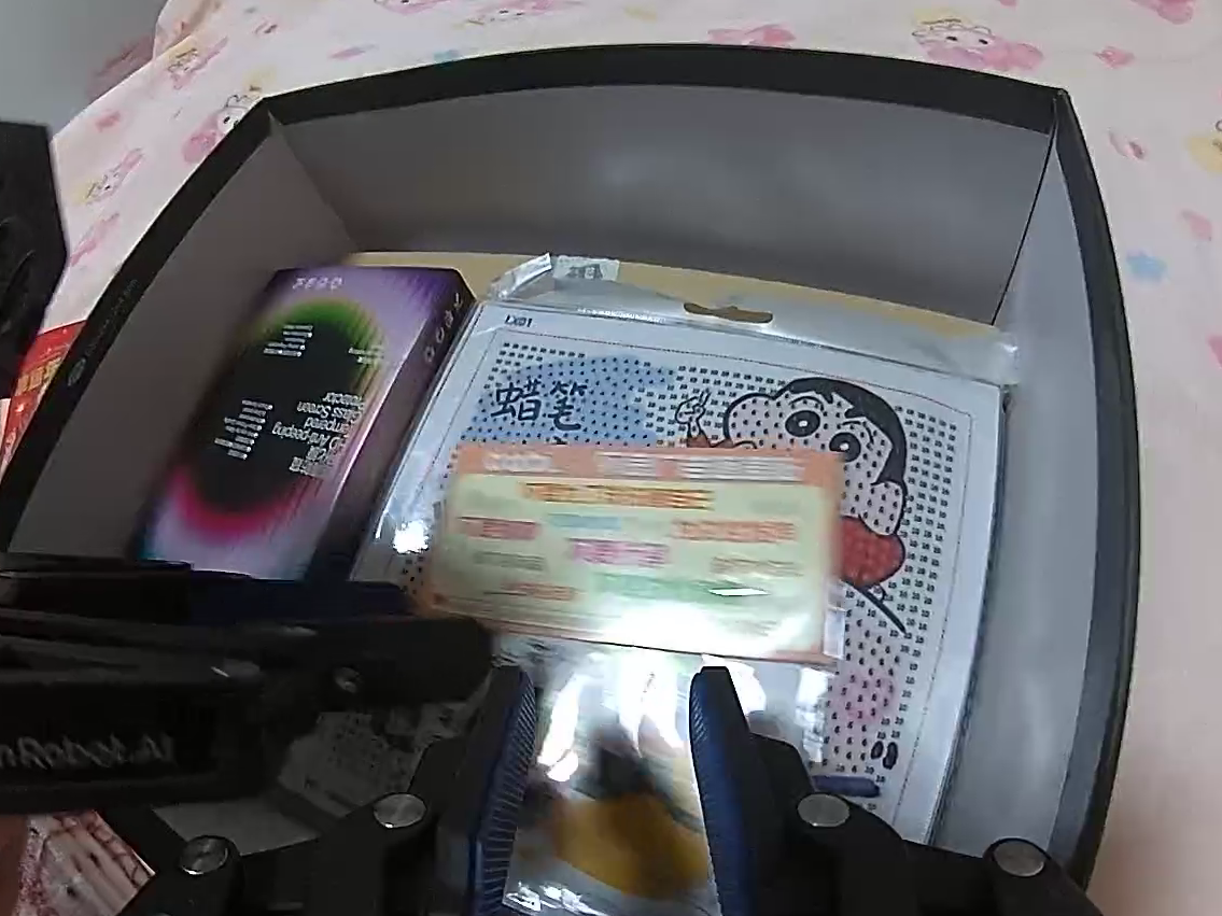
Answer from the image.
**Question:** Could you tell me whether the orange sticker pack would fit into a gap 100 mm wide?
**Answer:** Yep

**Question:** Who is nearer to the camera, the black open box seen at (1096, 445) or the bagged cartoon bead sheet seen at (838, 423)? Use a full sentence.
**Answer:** Comparing the black open box seen at (1096, 445) with the bagged cartoon bead sheet, the nearer to the camera is the black open box.

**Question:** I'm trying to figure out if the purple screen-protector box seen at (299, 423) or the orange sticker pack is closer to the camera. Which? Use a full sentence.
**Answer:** Comparing how far the purple screen-protector box seen at (299, 423) and the orange sticker pack are from the camera, the nearer is the orange sticker pack.

